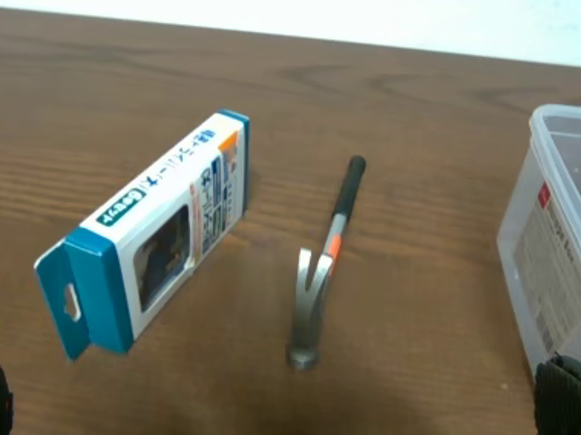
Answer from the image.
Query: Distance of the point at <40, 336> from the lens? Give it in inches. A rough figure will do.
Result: 11
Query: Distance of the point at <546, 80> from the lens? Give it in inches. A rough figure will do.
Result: 22
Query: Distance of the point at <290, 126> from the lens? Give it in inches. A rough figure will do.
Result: 17
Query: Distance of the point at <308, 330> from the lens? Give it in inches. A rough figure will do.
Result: 10
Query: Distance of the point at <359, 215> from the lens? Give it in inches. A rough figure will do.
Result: 14
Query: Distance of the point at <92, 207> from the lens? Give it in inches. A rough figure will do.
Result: 14
